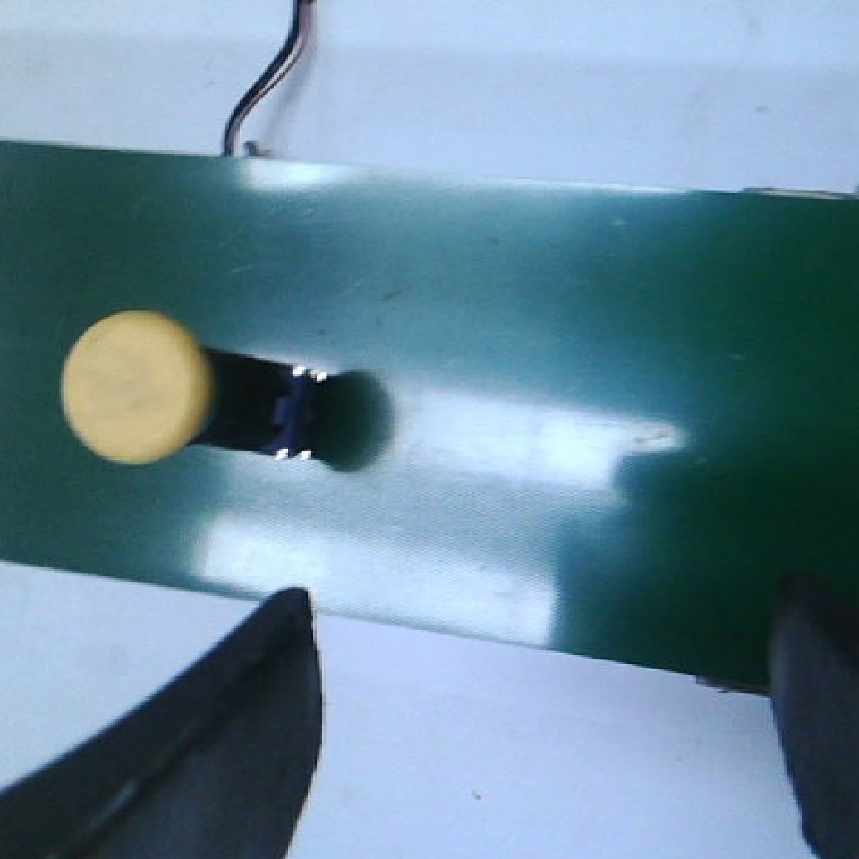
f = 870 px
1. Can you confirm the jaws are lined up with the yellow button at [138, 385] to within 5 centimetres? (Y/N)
N
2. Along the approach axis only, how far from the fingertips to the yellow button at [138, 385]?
The yellow button at [138, 385] is 60 millimetres ahead.
